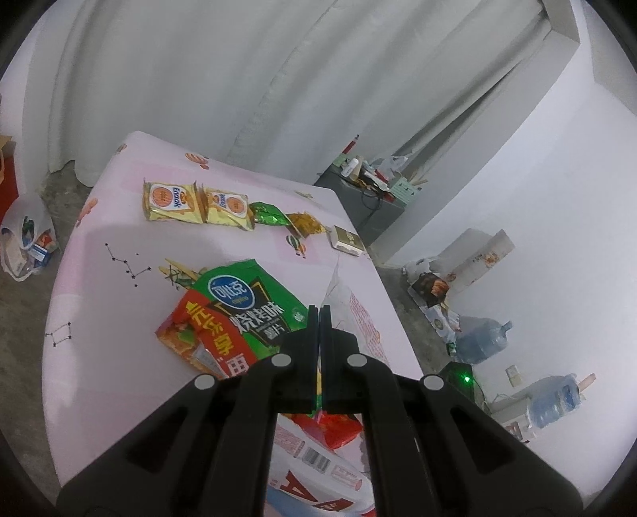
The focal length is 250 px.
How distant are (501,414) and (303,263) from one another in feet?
6.41

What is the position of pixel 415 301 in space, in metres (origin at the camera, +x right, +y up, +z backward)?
(0.656, -0.329, -1.582)

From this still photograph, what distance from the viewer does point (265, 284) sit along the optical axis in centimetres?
30.9

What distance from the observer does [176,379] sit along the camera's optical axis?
0.639 feet

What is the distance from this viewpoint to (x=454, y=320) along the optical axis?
1575 millimetres

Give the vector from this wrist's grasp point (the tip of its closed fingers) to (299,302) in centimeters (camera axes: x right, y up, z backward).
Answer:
(-2.7, -3.0, -18.8)

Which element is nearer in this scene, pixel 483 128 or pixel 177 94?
pixel 177 94

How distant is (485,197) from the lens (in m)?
1.40

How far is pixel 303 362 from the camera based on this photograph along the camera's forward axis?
0.08 m

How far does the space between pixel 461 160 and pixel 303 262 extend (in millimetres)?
1356

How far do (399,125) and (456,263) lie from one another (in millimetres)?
1146

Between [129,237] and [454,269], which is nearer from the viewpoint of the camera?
[129,237]

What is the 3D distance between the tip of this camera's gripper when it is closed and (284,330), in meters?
0.14

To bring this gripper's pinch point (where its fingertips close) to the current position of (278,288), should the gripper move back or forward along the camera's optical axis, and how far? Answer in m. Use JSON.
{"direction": "forward", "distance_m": 0.189}

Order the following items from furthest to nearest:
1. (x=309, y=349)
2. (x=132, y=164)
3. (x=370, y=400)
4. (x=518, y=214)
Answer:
(x=518, y=214), (x=132, y=164), (x=309, y=349), (x=370, y=400)

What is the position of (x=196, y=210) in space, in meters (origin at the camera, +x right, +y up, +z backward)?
(-0.194, 0.069, -0.346)

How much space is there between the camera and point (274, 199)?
0.52 metres

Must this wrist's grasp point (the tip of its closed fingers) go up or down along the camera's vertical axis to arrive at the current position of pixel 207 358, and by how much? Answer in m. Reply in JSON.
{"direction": "down", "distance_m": 0.075}

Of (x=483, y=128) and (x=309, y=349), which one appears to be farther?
(x=483, y=128)

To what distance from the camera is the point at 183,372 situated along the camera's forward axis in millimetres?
205

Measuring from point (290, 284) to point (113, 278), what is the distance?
26.5cm

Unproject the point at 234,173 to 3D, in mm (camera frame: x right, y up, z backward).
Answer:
(-194, 181, -507)

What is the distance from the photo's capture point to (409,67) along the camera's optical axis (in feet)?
2.55

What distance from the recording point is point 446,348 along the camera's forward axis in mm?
1468

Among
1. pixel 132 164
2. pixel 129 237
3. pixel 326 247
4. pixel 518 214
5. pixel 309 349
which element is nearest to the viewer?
pixel 309 349

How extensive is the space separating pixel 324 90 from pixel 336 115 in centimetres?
13.8

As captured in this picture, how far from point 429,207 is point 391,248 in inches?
15.19
